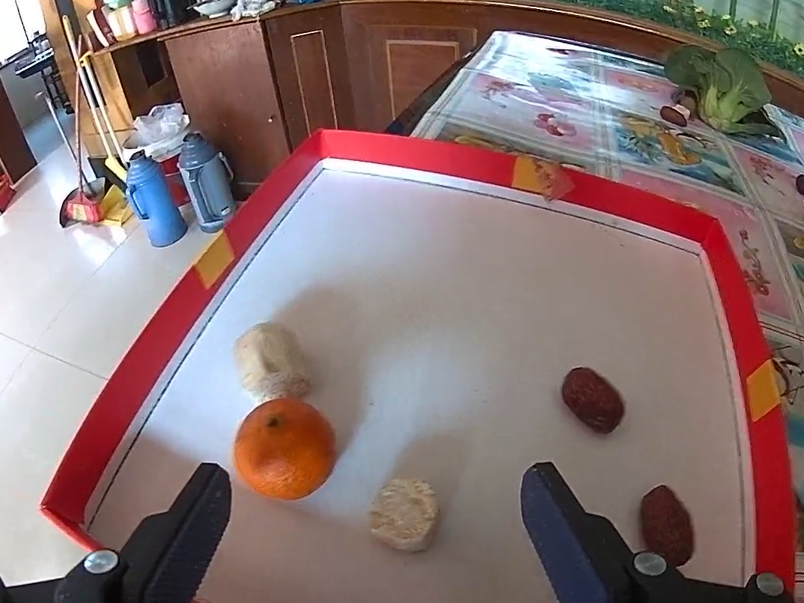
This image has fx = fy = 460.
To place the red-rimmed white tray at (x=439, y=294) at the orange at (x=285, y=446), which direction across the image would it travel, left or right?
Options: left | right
left
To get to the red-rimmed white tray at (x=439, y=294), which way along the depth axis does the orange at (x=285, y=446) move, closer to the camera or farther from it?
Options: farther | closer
farther
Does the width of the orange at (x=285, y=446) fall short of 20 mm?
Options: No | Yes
No
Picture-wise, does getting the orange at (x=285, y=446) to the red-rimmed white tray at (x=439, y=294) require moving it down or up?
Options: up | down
up
